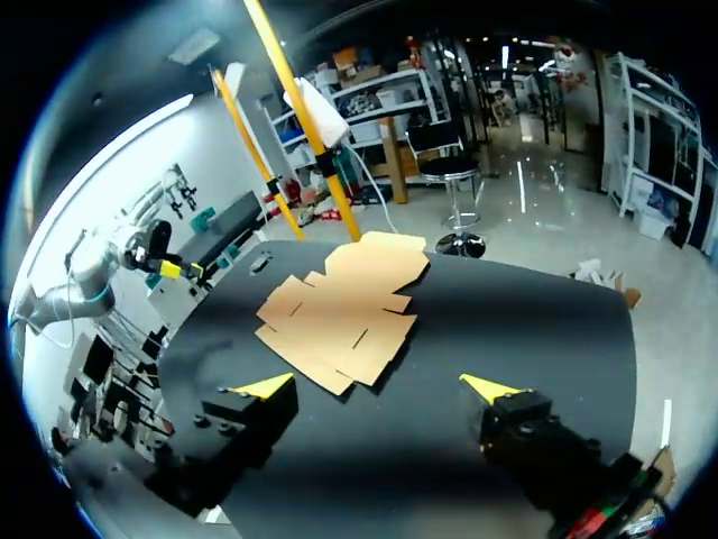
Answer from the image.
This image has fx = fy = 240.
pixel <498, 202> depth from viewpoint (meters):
2.0
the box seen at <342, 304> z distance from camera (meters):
0.5
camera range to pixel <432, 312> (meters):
0.4
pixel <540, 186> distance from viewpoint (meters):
2.0
